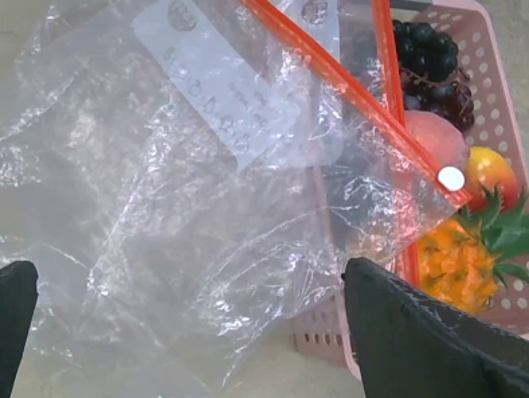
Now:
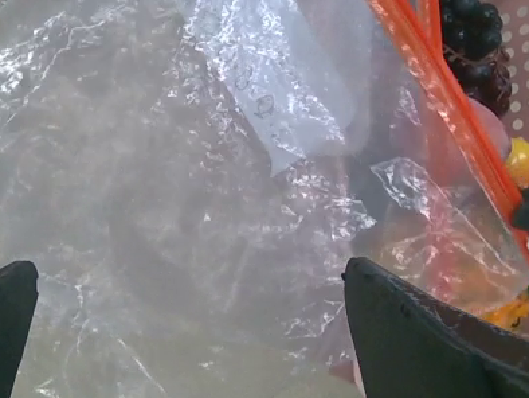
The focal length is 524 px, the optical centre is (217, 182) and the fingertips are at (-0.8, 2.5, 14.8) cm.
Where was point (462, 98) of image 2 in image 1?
[395, 121]
